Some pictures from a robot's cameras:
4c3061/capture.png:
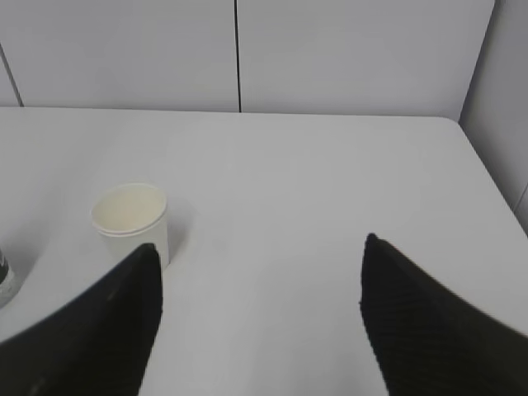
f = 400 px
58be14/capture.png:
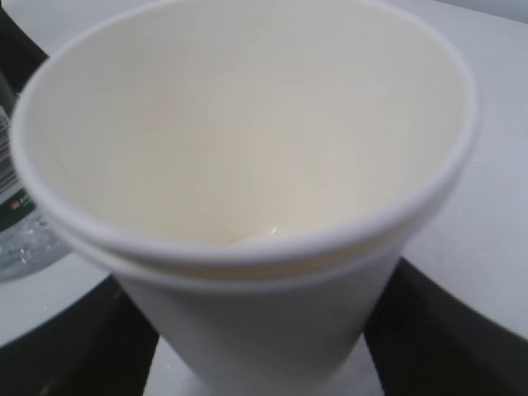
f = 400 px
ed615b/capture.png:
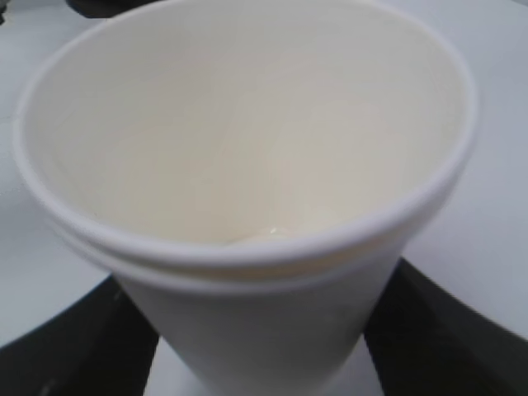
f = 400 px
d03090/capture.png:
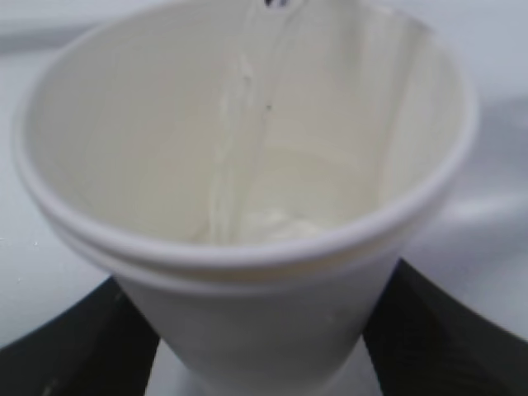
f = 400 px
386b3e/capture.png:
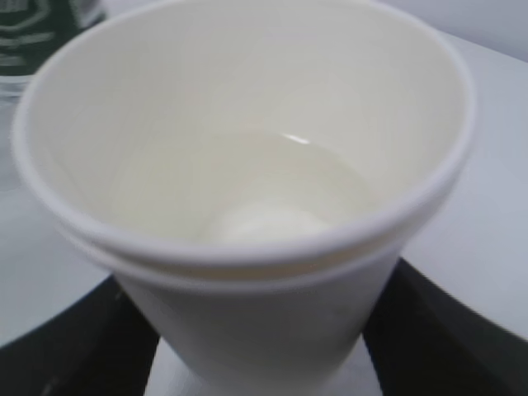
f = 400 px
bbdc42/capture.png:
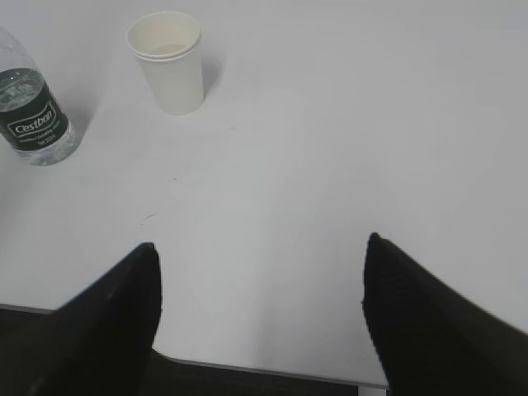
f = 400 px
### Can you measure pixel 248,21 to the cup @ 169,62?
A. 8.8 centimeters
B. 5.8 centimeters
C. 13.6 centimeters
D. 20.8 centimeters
D.

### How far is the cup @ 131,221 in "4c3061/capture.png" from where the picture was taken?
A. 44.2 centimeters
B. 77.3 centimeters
A.

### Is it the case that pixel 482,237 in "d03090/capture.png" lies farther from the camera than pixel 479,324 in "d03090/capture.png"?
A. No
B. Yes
B.

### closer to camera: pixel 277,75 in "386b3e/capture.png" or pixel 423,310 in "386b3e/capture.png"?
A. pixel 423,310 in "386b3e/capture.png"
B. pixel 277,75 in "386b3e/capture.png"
A.

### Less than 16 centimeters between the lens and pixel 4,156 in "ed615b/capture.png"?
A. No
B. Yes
A.

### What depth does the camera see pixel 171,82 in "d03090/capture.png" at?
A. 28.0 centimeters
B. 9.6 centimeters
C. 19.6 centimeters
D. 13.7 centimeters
B.

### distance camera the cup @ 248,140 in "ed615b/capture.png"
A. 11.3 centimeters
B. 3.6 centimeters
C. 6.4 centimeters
A.

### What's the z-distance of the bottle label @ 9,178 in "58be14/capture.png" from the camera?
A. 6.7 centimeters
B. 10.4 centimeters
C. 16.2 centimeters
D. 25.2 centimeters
C.

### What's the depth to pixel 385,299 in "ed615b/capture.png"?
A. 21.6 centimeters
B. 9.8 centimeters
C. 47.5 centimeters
B.

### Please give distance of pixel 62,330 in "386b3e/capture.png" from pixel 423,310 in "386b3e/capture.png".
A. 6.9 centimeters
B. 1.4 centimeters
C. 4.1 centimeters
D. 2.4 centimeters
A.

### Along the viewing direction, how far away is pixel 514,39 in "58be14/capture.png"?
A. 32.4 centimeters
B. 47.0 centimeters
A.

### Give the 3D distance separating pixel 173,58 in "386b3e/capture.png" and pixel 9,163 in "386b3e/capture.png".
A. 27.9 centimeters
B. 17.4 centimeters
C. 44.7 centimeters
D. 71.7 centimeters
B.

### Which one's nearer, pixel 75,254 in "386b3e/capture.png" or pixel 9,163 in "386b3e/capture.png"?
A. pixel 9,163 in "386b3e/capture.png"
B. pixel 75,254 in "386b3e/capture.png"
B.

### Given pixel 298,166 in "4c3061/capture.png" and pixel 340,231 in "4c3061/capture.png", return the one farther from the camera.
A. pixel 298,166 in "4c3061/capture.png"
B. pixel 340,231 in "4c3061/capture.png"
A.

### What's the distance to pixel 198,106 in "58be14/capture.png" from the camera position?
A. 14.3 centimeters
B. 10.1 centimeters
B.

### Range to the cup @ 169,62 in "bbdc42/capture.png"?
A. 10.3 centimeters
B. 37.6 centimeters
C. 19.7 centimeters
B.

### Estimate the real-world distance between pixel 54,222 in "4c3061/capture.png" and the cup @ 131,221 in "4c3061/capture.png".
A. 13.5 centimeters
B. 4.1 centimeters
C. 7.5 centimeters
A.

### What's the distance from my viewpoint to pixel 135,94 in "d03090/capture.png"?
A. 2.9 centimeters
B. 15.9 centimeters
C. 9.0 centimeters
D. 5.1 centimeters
C.

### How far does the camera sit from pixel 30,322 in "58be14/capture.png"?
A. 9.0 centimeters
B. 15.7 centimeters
B.

